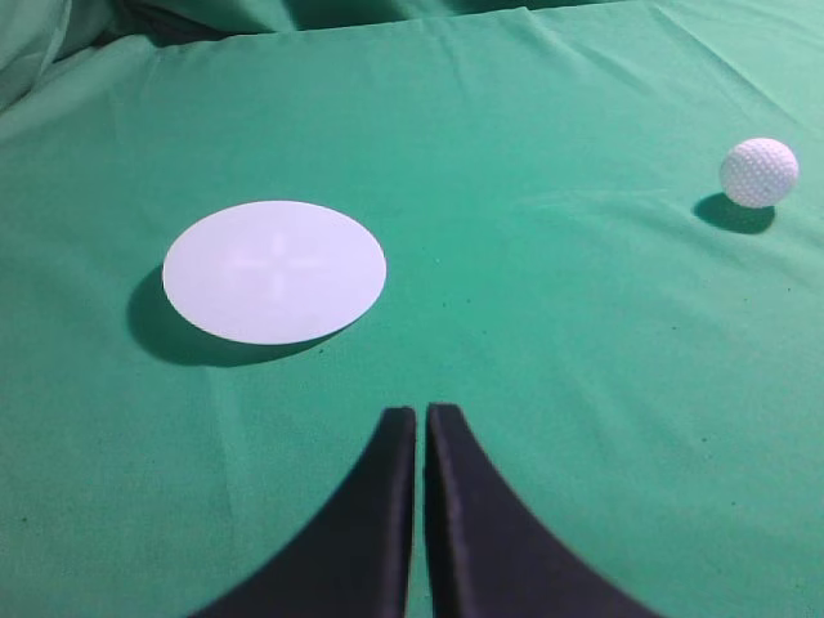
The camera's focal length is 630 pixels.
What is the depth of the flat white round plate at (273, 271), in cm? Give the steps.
Real span: about 11.9 cm
Edge pixels: (162, 272), (385, 272)
Span in pixels = 385 - 162 = 223 px
Distance from the camera = focal length * real span / span in pixels = 630 * 11.9 / 223 = 33.6 cm
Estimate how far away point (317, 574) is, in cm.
6.7
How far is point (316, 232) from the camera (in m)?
0.372
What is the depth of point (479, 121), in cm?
48.8
